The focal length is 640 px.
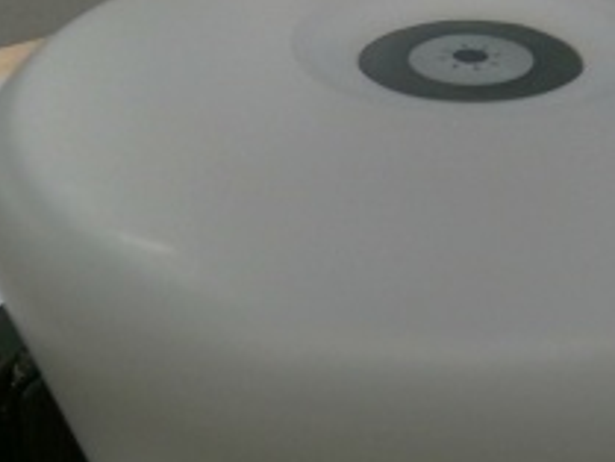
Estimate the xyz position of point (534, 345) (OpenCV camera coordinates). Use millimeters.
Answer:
(15, 8, 41)

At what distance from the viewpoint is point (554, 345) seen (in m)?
0.041

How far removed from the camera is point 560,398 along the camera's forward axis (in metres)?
0.040

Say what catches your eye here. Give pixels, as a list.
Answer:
- container (484, 263)

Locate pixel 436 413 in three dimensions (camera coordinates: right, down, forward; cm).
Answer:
(0.9, 1.2, 4.1)

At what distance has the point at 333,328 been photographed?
4.4 centimetres

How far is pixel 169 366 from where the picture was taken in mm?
48

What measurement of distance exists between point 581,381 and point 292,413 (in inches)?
0.76

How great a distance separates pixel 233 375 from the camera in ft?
0.148

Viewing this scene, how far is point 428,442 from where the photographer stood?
41 millimetres

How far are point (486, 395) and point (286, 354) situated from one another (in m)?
0.014

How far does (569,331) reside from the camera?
0.134ft

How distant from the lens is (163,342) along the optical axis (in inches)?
1.88
